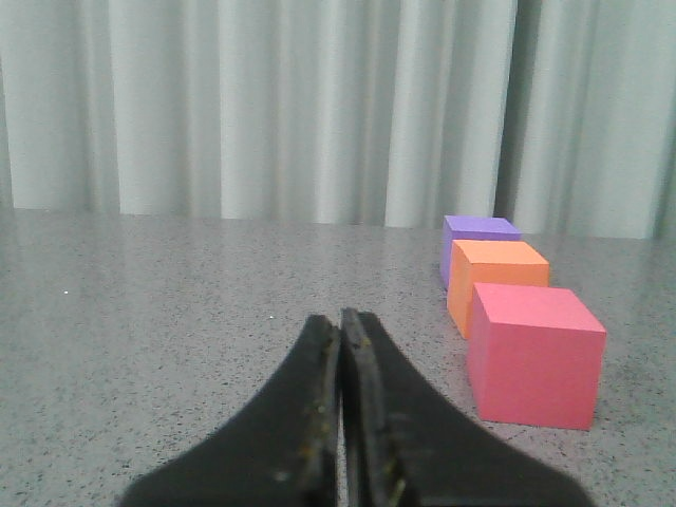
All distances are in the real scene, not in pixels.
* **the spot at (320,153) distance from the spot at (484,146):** 21.5 cm
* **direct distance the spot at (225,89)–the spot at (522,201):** 42.2 cm
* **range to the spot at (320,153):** 69.5 cm
